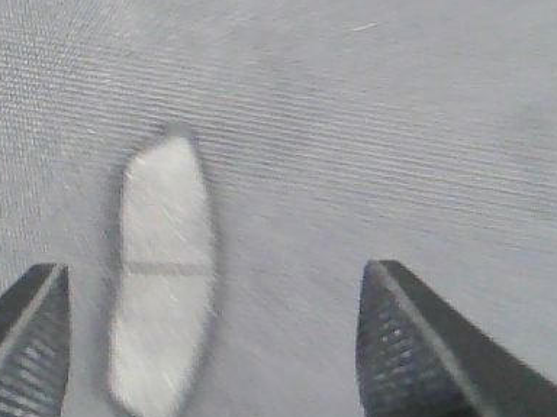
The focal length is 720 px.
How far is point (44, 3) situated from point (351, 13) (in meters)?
0.12

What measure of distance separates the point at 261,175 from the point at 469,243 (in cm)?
8.5

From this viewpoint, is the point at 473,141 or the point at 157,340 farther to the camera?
the point at 473,141

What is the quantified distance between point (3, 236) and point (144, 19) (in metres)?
0.10

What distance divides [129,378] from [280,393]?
0.185 ft

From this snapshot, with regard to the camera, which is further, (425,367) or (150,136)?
(150,136)

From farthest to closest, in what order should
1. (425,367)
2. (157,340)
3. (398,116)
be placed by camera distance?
(398,116) > (157,340) > (425,367)

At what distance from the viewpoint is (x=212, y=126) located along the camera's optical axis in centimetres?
27.9

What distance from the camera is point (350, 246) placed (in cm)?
28.5

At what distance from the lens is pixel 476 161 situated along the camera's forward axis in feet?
0.96

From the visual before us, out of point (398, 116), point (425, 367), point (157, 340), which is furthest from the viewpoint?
point (398, 116)

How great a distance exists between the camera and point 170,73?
27.9 cm

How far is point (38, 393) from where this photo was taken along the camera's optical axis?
0.329 feet

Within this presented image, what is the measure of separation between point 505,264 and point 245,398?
113 mm

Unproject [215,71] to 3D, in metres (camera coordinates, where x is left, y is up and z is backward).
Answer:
(0.025, 0.055, -0.281)

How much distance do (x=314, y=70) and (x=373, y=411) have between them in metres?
0.19

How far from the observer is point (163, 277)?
0.27 metres

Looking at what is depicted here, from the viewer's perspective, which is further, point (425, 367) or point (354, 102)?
point (354, 102)

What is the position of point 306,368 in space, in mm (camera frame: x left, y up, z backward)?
(-10, -60, -280)

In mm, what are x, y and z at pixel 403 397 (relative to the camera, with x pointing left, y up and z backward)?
(-17, -26, -103)

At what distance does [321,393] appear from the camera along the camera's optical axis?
11.04 inches

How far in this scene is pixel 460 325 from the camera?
0.10 meters

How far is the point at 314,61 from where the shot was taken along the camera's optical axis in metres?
0.29
